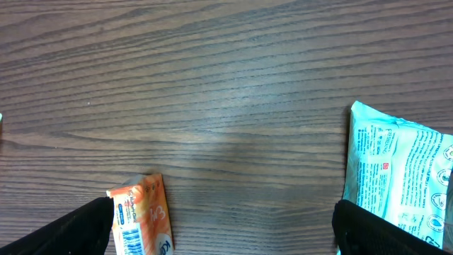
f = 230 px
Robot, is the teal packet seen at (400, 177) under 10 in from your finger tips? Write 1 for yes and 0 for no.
1
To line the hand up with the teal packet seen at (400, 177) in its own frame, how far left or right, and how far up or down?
right: 5.4 in; down: 1.5 in
